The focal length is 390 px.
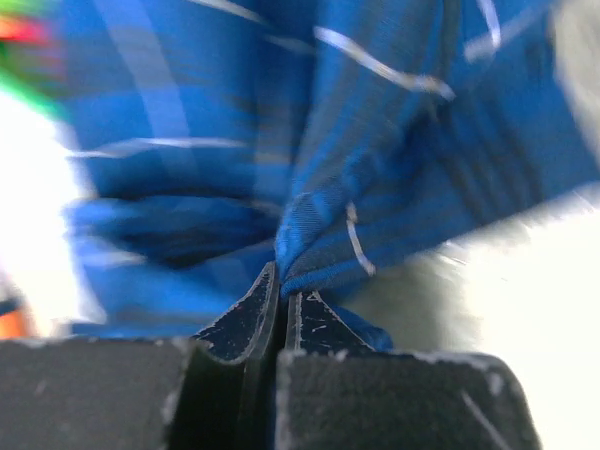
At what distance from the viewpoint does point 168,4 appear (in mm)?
189

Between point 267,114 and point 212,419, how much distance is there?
19.1 cm

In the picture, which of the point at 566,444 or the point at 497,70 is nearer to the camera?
the point at 497,70

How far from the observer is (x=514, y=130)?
0.192m

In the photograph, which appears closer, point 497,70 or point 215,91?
point 497,70

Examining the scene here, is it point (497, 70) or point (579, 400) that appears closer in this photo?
point (497, 70)

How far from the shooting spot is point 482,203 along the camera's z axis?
0.652ft

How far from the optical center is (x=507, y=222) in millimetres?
207

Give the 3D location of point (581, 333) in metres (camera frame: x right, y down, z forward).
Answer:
(0.157, 0.061, 0.214)

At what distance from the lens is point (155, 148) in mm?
233

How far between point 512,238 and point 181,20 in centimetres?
21.1

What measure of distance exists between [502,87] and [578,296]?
121 millimetres

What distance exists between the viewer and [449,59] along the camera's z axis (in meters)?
0.182

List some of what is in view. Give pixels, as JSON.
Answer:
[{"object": "garment", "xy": [318, 225]}]

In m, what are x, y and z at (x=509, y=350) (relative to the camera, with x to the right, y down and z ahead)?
(0.127, 0.076, 0.233)

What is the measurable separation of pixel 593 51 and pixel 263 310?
204mm

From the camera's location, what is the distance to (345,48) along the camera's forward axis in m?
0.164

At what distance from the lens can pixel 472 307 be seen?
0.780 ft
